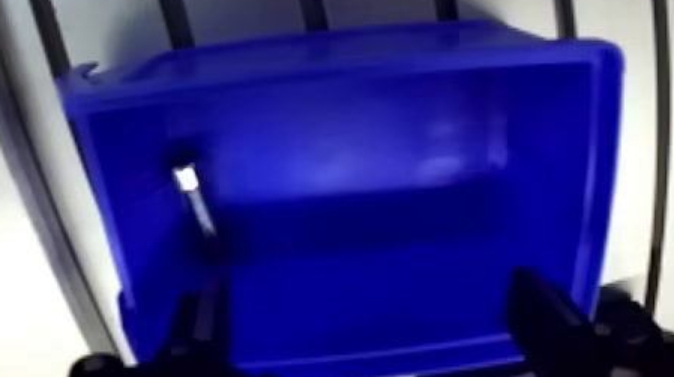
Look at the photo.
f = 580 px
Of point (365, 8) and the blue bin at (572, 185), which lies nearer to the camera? blue bin at (572, 185)
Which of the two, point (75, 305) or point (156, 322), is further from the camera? point (75, 305)
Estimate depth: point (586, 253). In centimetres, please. 17.3
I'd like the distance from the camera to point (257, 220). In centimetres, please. 23.2
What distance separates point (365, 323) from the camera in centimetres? 19.8
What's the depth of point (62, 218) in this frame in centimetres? 22.7
